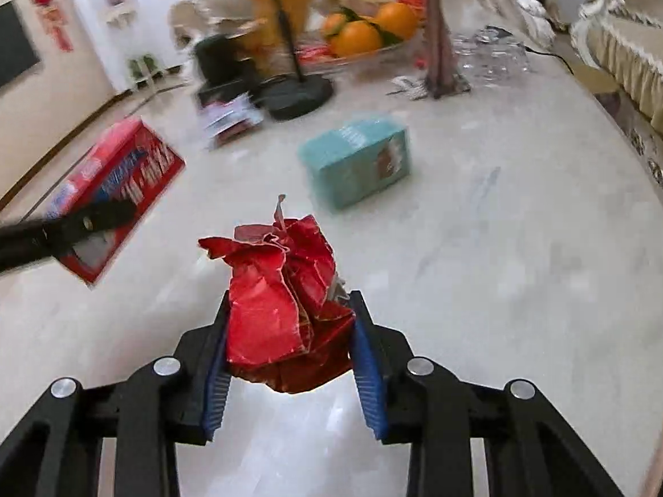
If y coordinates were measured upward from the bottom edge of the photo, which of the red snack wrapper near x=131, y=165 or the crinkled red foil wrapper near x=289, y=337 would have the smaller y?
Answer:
The crinkled red foil wrapper.
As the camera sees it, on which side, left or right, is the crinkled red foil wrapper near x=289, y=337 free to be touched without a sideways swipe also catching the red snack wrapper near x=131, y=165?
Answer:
Right.
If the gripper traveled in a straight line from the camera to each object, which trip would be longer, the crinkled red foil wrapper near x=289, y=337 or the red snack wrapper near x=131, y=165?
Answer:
The red snack wrapper.
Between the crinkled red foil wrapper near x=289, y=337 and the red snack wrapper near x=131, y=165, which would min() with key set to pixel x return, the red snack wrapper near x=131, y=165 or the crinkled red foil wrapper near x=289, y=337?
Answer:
The red snack wrapper.
